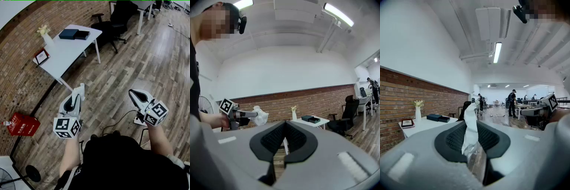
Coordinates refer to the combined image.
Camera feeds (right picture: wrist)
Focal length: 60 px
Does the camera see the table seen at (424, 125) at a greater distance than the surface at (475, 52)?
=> No.
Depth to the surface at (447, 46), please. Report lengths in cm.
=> Around 113 centimeters.
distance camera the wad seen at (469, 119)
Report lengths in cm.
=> Around 9 centimeters.
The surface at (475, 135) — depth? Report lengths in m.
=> Around 0.08 meters.
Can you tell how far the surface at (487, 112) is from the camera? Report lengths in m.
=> Around 4.46 meters.
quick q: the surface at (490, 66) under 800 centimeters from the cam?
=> Yes.
